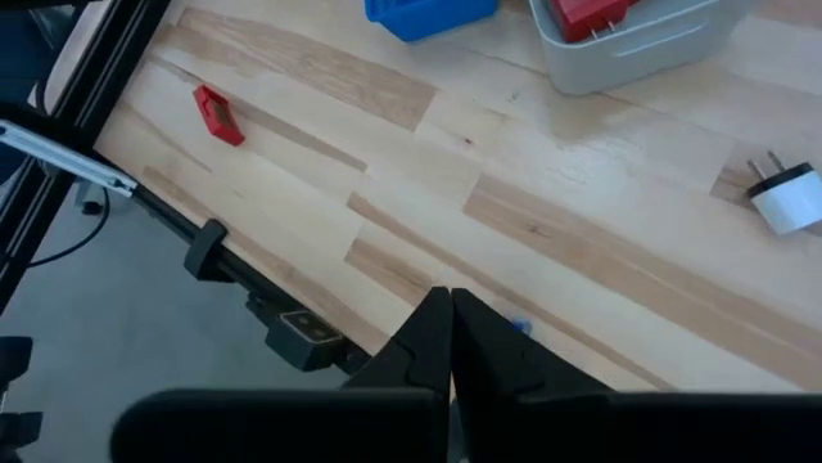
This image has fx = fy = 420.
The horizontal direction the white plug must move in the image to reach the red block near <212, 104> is left.
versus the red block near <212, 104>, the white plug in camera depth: closer
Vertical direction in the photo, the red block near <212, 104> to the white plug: down.
